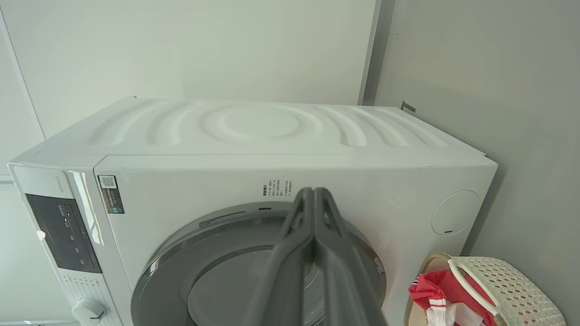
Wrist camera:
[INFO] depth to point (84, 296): 48.0 centimeters
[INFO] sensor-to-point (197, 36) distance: 87.8 centimeters
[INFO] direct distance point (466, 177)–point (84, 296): 71.7 centimeters
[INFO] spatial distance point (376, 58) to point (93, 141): 86.2 centimeters
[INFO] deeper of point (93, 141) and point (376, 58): Point (376, 58)
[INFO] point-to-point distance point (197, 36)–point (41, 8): 43.2 centimeters
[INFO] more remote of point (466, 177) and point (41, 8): Point (41, 8)
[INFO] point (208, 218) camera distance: 42.1 centimeters
